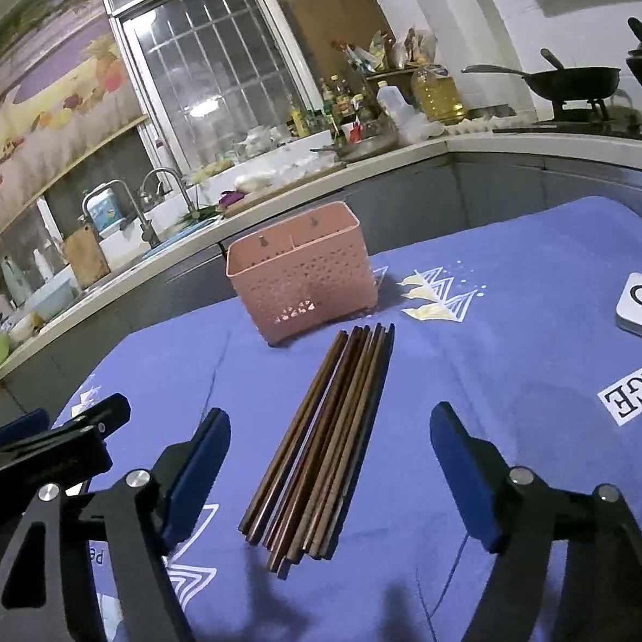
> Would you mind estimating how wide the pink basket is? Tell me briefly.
Roughly 0.156 metres.
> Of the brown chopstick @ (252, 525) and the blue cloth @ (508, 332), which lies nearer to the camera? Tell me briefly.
The brown chopstick, I think.
